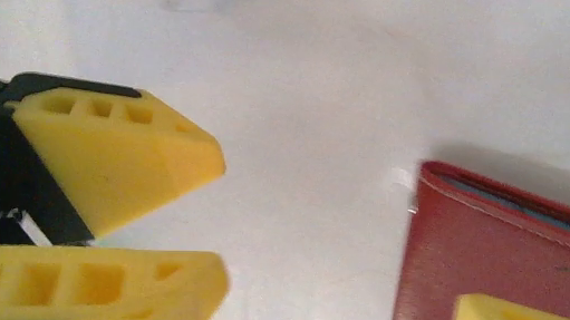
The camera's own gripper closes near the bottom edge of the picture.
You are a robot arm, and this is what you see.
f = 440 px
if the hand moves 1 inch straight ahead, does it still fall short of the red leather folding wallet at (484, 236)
yes
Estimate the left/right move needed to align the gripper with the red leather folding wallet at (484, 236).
right 53 millimeters
